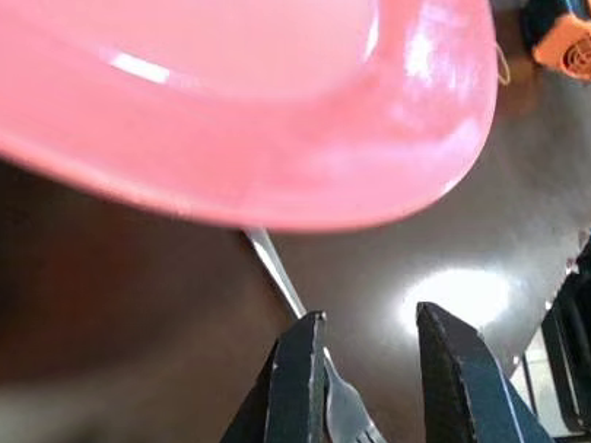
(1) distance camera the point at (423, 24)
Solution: approx. 205 millimetres
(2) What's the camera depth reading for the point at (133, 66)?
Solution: approx. 124 millimetres
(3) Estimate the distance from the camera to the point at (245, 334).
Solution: approx. 179 millimetres
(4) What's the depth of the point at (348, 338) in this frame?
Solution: approx. 212 millimetres
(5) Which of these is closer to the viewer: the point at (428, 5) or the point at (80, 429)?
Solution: the point at (80, 429)
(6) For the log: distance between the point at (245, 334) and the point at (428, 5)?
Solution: approx. 129 millimetres
